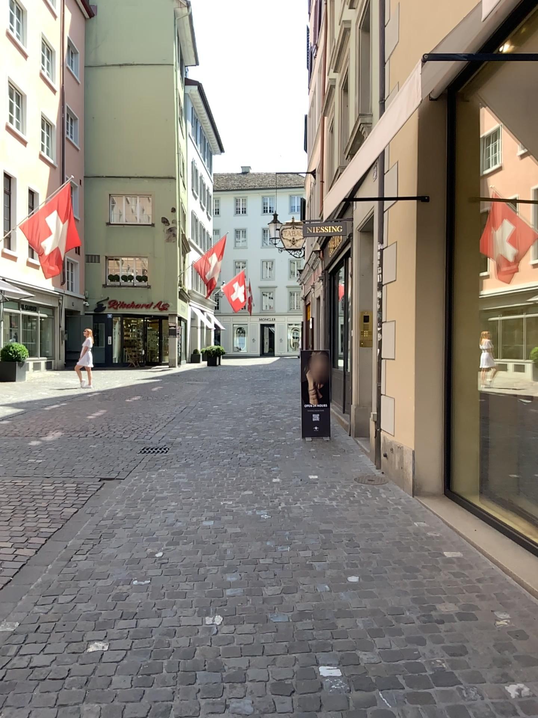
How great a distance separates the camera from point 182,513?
464 cm

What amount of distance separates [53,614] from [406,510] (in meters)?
2.66

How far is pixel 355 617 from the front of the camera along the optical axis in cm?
293

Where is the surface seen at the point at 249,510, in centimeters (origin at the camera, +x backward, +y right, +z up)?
(-468, -16, -120)

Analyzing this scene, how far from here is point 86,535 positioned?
13.7 ft

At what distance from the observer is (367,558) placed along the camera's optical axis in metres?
3.69

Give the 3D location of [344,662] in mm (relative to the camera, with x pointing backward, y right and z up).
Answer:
(-2531, 315, -1288)

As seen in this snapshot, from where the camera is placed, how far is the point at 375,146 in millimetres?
3264

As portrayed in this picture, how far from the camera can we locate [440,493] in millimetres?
4801

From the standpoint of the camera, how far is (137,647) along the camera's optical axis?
269cm

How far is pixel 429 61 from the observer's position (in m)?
2.61

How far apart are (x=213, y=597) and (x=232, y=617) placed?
25 centimetres

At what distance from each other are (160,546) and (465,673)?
214 centimetres

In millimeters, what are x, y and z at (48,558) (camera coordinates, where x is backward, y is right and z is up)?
(-3773, -1402, -1267)

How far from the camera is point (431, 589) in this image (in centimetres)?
325

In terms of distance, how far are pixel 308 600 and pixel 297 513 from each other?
1.48 m
